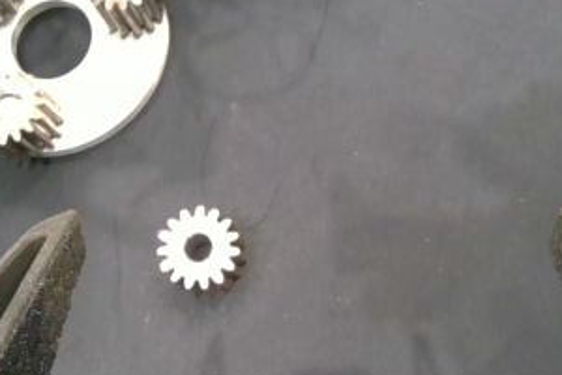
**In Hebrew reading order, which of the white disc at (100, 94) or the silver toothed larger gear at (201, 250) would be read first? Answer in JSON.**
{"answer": "the silver toothed larger gear"}

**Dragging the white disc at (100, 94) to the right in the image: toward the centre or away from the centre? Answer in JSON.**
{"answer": "toward the centre"}

